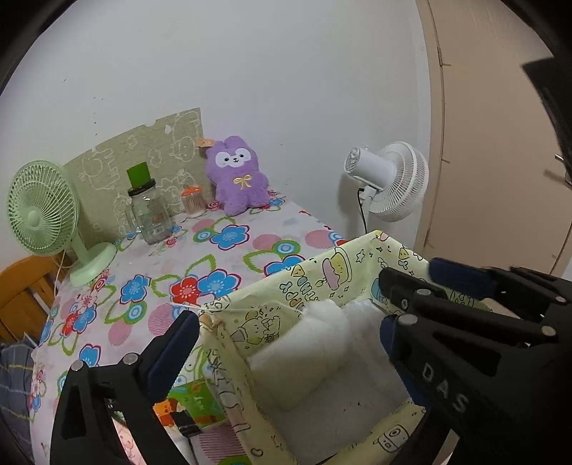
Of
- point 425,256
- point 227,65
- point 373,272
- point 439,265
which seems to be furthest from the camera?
point 425,256

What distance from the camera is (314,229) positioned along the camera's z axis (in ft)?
1.408

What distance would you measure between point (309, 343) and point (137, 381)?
0.450ft

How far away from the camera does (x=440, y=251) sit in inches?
42.30

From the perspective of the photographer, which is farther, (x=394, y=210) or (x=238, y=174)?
(x=394, y=210)

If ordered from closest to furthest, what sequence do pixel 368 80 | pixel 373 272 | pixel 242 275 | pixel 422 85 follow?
pixel 373 272
pixel 242 275
pixel 368 80
pixel 422 85

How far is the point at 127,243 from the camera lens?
48.5 centimetres

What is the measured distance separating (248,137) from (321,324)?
57.8 centimetres

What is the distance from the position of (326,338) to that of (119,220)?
64.3cm

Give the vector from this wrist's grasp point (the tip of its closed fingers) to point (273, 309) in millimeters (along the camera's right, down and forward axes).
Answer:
(-13, 17, 60)

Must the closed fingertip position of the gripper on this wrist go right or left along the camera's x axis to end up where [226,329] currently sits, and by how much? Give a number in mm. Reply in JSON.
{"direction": "left", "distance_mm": 53}

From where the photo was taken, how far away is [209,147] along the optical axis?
1.694 ft

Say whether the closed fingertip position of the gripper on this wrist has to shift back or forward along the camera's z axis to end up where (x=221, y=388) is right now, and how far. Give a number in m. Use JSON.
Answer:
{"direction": "back", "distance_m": 0.024}

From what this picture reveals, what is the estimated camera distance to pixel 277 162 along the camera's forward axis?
25.89 inches

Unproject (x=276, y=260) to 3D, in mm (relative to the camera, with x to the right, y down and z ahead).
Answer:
(-19, 16, 361)

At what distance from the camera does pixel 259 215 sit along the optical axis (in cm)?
50.1

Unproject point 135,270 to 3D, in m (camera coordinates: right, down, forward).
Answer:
(-0.320, 0.043, 0.378)

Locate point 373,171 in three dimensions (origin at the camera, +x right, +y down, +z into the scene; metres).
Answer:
(0.261, -0.245, 0.616)

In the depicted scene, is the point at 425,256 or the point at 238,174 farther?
the point at 425,256

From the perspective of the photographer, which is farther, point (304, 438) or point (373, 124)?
point (373, 124)

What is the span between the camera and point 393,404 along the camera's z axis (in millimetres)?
152

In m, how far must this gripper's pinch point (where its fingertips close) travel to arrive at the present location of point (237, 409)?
0.069

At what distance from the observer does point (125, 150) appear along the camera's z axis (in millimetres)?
425

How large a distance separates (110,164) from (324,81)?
0.700 m

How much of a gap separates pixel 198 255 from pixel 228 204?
0.162 metres

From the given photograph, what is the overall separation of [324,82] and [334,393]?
79.9 centimetres

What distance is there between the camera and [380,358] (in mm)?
190
